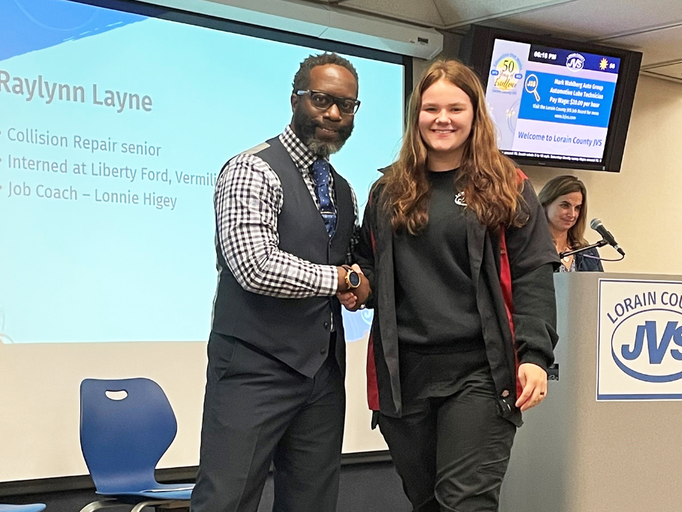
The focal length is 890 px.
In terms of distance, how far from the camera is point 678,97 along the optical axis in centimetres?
672

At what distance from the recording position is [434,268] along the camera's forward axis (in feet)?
7.61

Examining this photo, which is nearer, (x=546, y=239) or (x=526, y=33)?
(x=546, y=239)

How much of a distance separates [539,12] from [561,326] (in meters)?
2.81

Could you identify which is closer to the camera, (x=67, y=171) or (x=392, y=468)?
(x=67, y=171)

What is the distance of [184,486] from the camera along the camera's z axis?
333cm

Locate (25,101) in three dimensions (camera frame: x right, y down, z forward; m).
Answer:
(-1.43, -0.70, 4.00)

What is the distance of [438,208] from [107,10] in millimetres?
2600

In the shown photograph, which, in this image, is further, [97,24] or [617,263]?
[617,263]

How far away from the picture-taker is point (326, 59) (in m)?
2.40

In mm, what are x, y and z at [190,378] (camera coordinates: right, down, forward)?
(-760, 621, 4489)

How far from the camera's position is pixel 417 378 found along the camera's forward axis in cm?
231

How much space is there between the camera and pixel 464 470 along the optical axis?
2214mm

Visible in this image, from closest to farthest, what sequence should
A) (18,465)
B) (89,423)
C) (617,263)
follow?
(89,423), (18,465), (617,263)

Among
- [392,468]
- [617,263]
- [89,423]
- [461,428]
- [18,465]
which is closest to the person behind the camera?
[461,428]

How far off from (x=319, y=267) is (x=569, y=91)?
3.77 meters

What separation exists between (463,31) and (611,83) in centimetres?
104

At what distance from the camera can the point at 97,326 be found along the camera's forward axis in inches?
164

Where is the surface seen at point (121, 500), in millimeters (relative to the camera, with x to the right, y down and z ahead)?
(-770, 859, 3116)

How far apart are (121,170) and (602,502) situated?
8.71ft

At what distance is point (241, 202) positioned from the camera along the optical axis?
2.26 metres

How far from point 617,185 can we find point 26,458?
4.38 metres

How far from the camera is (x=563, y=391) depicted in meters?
2.85
